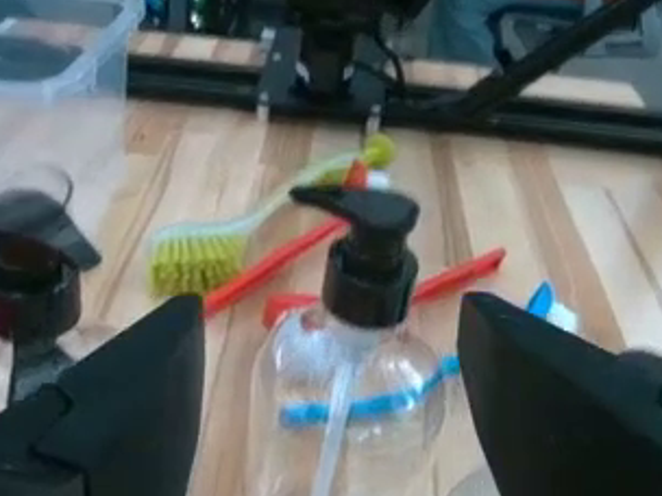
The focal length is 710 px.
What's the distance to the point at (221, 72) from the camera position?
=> 71.1 centimetres
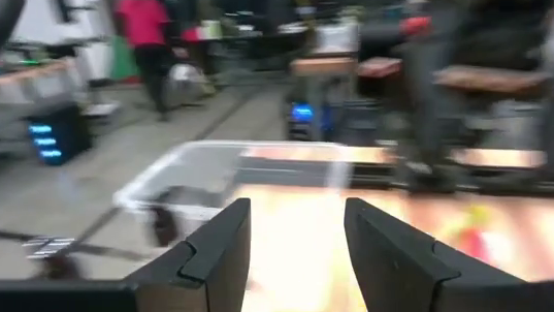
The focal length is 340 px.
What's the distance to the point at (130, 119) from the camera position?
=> 419.4 centimetres
